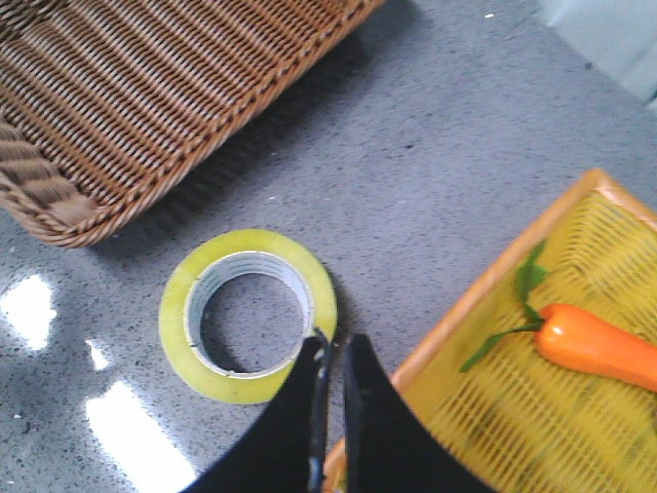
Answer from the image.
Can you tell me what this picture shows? A roll of tape lies on a speckled grey surface between a brown woven basket and a tray holding a toy-like carrot, with dark gripper jaws reaching in from the bottom.
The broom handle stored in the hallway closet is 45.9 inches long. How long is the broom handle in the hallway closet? The broom handle is 45.9 inches long.
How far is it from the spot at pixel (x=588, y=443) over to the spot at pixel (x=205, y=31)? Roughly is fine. 43 cm.
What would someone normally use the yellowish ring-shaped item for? Sticking or sealing things
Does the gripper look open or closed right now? The dark jaws at the bottom edge look nearly closed, with only a narrow gap between them.
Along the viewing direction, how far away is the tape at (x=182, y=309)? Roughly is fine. 32 cm.
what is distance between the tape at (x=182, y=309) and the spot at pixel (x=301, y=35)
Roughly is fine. 25 cm.
